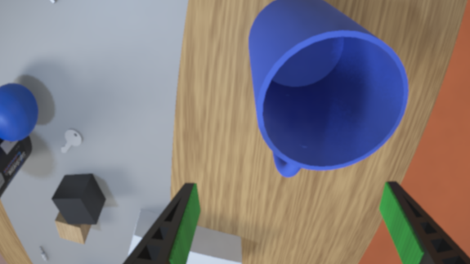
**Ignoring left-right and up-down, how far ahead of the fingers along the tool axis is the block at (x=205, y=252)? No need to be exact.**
6 inches

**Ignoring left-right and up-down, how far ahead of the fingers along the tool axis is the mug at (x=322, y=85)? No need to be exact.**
6 inches

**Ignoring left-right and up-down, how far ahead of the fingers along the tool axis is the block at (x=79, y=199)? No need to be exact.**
4 inches

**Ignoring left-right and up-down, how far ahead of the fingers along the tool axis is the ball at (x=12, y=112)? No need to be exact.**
4 inches

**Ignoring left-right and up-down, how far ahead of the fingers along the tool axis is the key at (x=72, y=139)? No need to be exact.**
6 inches

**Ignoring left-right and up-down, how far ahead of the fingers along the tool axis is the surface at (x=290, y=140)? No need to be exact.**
3 inches

